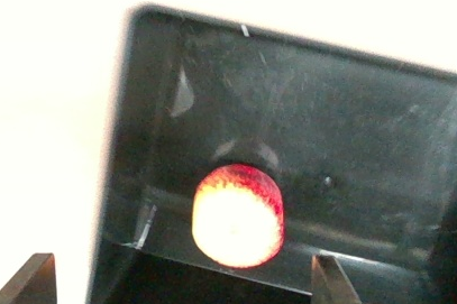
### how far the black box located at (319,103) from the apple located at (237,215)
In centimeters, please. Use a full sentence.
The Euclidean distance from the black box located at (319,103) to the apple located at (237,215) measures 11.1 cm.

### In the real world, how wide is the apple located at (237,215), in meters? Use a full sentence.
A grasp on the apple located at (237,215) requires a jaw opening of about 0.068 m.

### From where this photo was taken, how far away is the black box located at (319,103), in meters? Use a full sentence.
The camera is separated from the black box located at (319,103) by 0.344 m.

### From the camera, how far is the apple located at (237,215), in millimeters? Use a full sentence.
From where the picture was taken, the apple located at (237,215) is about 307 mm away.

